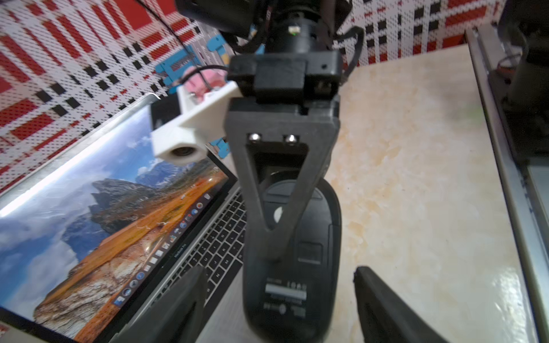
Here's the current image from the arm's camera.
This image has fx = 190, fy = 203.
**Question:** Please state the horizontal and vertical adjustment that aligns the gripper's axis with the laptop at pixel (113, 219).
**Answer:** 23.1 cm to the left / 9.5 cm down

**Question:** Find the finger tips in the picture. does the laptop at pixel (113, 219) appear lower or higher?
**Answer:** higher

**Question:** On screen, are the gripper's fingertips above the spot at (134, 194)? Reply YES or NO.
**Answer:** NO

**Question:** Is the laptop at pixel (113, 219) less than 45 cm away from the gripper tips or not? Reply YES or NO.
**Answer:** YES

